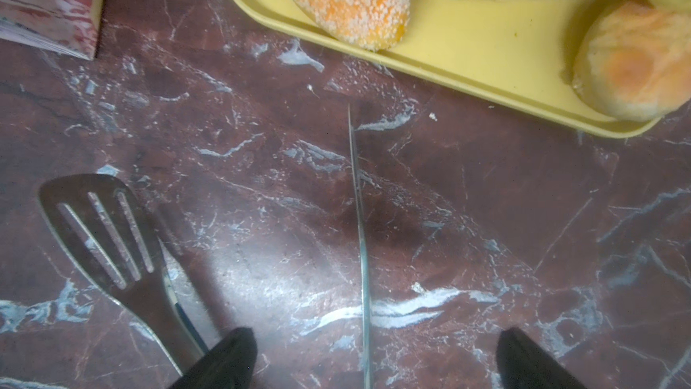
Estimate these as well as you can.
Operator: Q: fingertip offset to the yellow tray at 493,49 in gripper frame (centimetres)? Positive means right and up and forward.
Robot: +7.0, +8.5, +11.6
